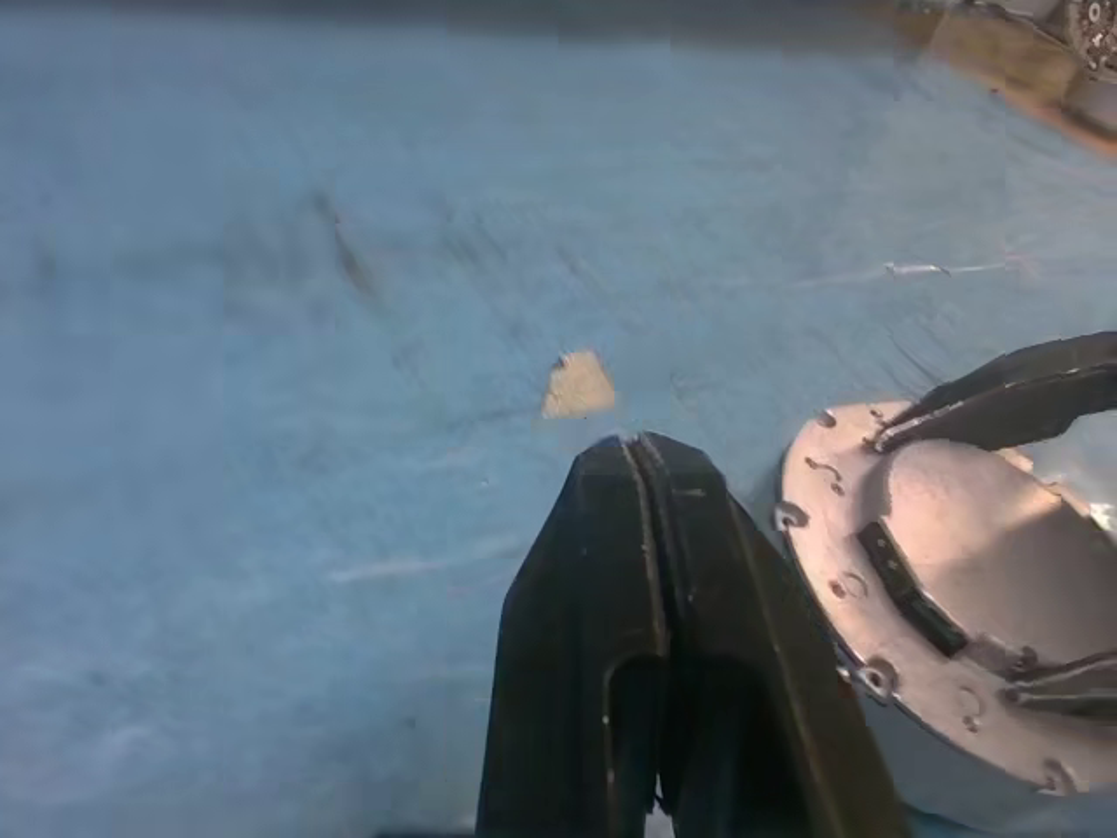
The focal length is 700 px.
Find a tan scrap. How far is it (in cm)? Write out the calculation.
Location: (576, 386)
Endpoints: (547, 384), (613, 384)
Size in pixels = 613 - 547 = 66 px
Actual size ~ 2.2 cm
Depth = focal length * actual size / size in pixels = 700 * 2.2 / 66 = 23.3 cm
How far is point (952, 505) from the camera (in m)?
0.152
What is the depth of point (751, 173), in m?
0.360
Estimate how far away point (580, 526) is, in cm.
7.3
